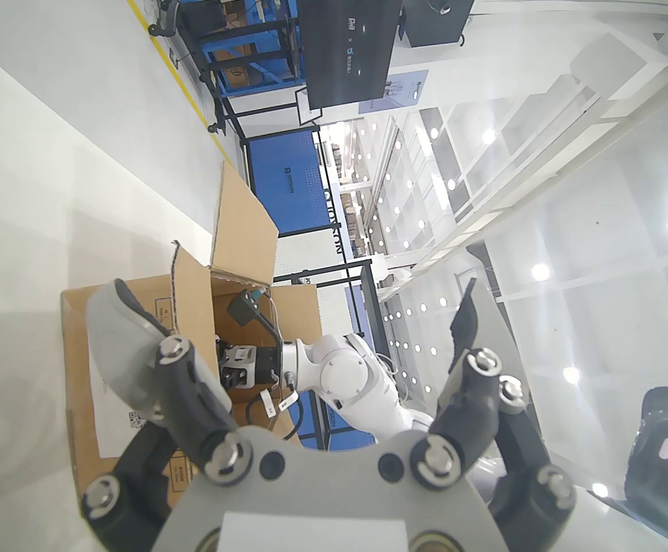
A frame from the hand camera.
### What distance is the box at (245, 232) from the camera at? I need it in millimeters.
353 mm

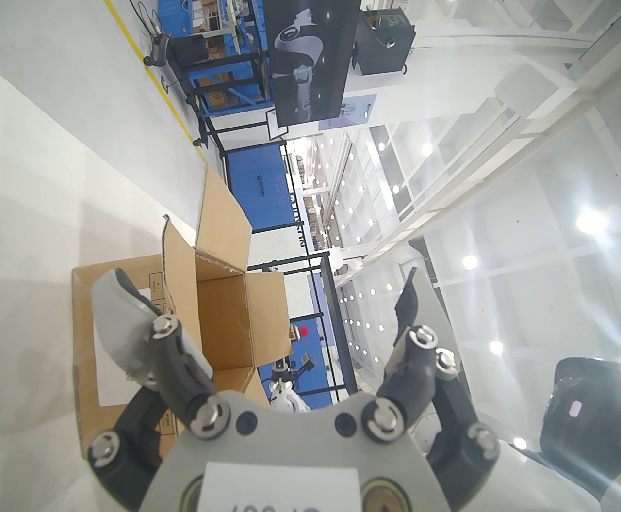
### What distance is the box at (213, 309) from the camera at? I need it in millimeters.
561 mm

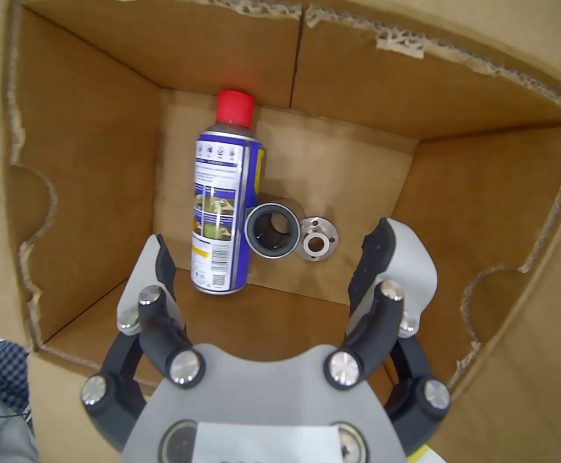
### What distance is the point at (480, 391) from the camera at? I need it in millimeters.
118 mm

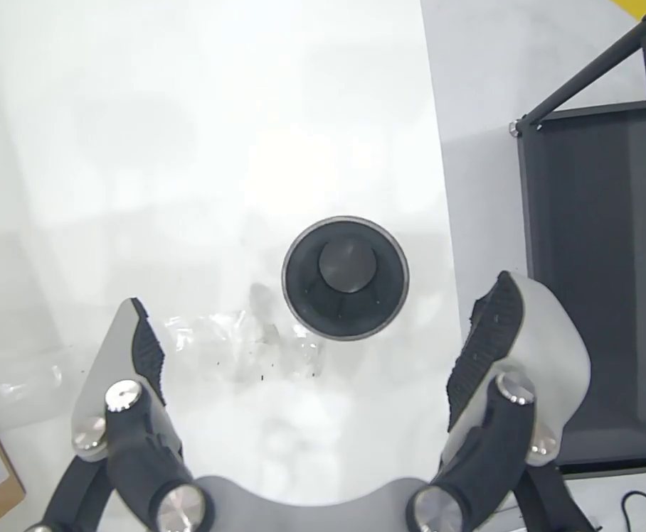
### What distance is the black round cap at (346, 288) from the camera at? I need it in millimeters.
150 mm

